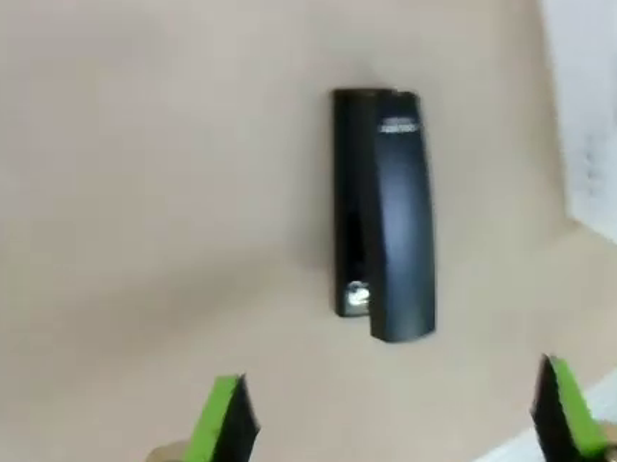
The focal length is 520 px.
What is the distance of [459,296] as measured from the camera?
0.311 m

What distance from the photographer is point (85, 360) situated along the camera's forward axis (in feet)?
0.789

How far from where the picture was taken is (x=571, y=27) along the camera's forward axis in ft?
0.840

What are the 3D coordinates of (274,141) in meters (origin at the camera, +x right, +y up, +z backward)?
(-0.016, 0.043, -0.243)

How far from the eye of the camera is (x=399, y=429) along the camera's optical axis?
0.327m

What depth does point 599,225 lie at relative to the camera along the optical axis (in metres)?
0.294

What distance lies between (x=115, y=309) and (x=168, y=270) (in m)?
0.033

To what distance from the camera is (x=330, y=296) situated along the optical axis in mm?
278

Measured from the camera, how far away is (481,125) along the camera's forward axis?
0.921 feet

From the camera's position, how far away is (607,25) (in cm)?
22.7

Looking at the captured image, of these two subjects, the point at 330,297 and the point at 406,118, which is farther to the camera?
the point at 330,297

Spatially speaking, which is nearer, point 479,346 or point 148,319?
point 148,319

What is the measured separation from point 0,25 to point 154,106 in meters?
0.081

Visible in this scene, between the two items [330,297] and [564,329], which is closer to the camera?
[330,297]

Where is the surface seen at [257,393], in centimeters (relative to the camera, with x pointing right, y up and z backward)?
(-3.0, -9.1, -28.0)

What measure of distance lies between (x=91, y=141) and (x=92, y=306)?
0.256 ft

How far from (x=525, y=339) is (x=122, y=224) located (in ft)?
0.919

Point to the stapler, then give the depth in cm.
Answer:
(383, 214), 22.3 cm
